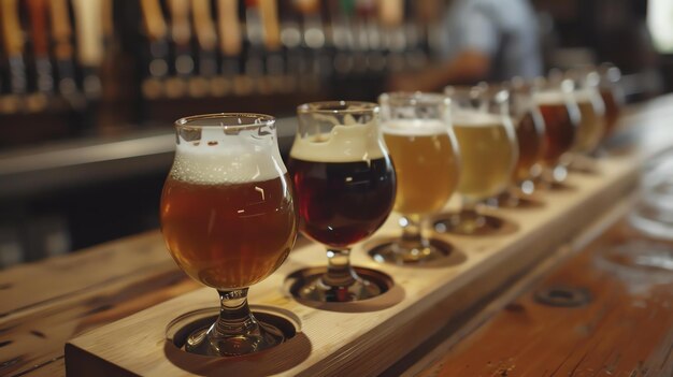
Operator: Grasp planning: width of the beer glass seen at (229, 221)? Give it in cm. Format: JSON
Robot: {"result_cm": 6.4}
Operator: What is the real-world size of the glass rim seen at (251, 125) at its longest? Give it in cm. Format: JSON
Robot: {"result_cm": 5.1}
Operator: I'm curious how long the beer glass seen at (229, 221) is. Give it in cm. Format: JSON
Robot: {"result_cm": 11.5}
